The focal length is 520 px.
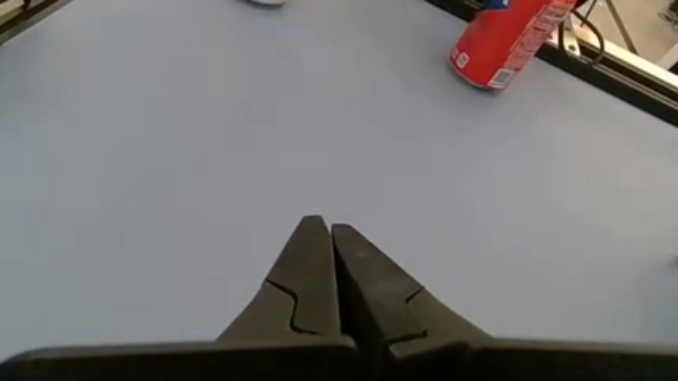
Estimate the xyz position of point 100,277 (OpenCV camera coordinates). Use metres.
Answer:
(-0.115, 0.042, 0.239)

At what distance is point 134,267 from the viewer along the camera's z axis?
25.0cm

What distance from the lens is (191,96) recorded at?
13.44 inches

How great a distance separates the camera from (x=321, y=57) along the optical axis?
1.425 feet

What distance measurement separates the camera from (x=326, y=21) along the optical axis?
47.7cm

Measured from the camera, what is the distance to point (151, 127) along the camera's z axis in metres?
0.310

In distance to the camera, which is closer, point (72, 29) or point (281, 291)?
point (281, 291)

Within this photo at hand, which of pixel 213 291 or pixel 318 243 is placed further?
pixel 213 291

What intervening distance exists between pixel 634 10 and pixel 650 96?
11.350ft

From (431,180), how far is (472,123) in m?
0.103

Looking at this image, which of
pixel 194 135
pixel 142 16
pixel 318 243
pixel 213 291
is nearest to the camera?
pixel 318 243

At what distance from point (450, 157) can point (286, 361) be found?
39.1 centimetres

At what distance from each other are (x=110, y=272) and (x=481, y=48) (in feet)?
1.241

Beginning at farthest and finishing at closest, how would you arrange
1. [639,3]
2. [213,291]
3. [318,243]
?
[639,3] → [213,291] → [318,243]

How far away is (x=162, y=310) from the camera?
24.2 centimetres

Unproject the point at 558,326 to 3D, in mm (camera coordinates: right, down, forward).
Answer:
(136, 85, 345)

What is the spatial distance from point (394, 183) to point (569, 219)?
0.507 feet

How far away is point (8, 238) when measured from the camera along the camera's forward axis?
231 mm

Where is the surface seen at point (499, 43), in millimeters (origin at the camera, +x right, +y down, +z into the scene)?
(142, -132, 470)

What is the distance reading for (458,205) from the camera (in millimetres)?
383

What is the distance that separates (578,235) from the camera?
418 millimetres

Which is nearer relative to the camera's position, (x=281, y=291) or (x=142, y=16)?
(x=281, y=291)

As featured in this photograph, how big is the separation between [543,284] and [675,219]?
20.8 centimetres
